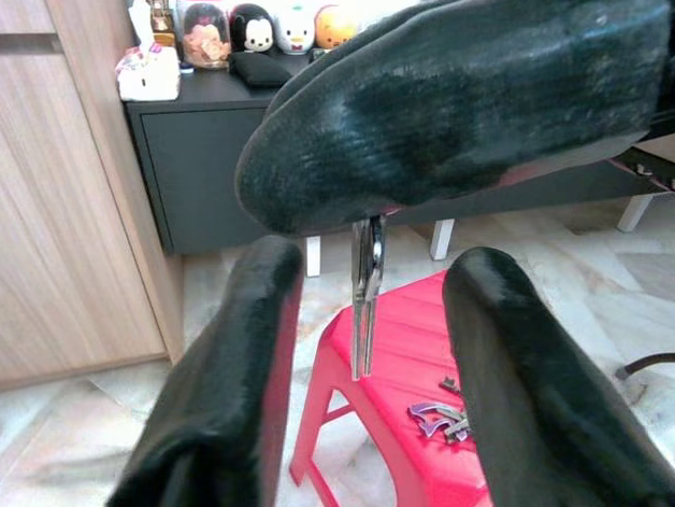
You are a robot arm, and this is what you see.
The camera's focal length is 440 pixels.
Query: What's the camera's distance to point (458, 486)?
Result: 39.8 cm
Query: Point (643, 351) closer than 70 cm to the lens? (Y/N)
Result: N
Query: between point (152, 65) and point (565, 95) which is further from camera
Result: point (152, 65)
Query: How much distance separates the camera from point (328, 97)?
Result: 6.3 cm
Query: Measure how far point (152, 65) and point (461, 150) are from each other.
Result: 84.2 cm
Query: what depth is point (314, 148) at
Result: 6.5 cm
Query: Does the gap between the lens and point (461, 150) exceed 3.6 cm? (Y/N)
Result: Y
